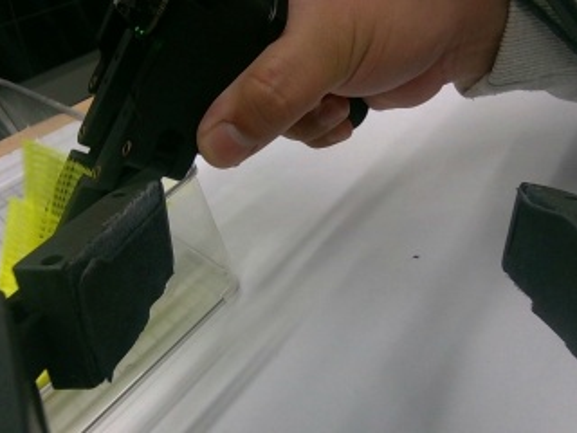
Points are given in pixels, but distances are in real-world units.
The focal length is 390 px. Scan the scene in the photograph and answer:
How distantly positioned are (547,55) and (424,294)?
124 mm

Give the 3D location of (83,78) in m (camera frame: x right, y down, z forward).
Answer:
(-0.859, -0.582, 1.679)

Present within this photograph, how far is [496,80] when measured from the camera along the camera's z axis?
0.590 feet

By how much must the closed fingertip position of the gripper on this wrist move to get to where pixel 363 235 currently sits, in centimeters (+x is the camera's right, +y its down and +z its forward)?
(2.7, 0.5, 11.2)

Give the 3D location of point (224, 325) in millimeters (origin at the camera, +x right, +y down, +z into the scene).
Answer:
(-31, 54, 196)

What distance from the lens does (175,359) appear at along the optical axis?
0.187 m

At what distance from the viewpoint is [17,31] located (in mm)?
1484

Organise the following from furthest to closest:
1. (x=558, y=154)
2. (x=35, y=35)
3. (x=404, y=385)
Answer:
(x=35, y=35), (x=558, y=154), (x=404, y=385)

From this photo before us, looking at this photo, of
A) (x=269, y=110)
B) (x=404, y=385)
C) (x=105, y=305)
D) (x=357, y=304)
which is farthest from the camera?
(x=357, y=304)

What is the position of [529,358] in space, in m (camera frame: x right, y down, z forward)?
(0.100, 0.059, 0.155)

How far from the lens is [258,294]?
0.207 meters

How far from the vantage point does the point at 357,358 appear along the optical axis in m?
0.170

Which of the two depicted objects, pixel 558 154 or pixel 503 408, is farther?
pixel 558 154

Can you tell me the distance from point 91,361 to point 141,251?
0.024 metres

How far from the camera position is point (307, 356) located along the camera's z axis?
176 millimetres

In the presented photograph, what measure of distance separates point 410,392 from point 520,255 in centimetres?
9.3

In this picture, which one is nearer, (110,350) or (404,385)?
(110,350)

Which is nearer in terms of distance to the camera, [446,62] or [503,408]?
[503,408]

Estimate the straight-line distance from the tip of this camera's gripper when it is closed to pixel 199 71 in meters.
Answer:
0.079

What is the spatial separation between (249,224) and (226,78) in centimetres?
12.1

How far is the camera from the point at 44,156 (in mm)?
164

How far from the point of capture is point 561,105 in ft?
0.944

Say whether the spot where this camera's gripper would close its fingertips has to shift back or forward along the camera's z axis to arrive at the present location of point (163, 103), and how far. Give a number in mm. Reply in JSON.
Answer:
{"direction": "forward", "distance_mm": 29}

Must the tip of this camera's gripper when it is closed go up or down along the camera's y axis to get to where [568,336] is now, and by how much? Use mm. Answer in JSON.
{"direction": "down", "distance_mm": 18}

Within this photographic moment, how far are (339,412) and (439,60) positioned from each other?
0.152m

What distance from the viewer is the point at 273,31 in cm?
13.7
